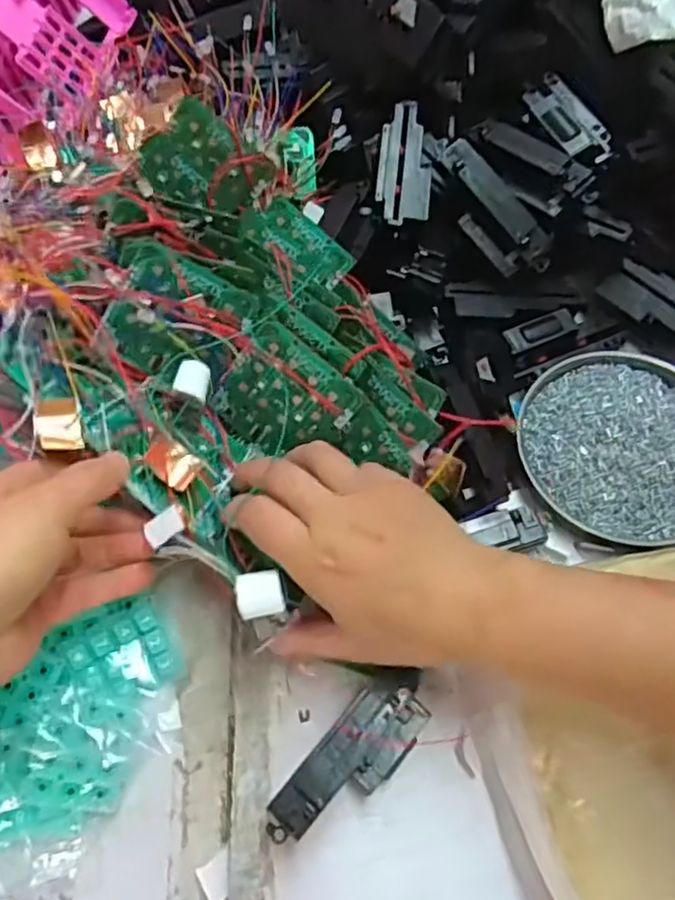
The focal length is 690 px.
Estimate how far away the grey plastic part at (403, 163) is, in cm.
47.6
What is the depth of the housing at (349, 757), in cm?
36.5
